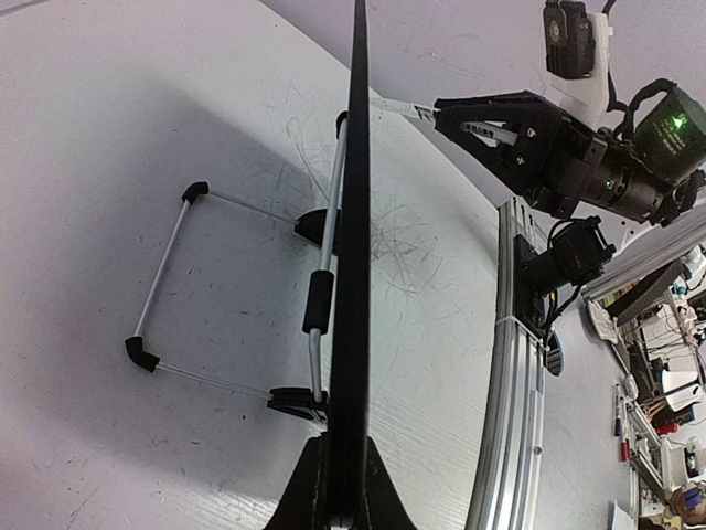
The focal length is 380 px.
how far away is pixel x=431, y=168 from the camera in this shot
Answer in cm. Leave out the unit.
57
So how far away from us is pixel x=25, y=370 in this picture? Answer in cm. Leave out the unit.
16
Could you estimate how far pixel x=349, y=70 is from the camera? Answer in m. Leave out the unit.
0.59
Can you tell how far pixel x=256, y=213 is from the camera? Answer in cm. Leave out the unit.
32
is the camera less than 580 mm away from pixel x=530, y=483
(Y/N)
Y
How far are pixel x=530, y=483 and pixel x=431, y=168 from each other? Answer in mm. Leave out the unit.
467
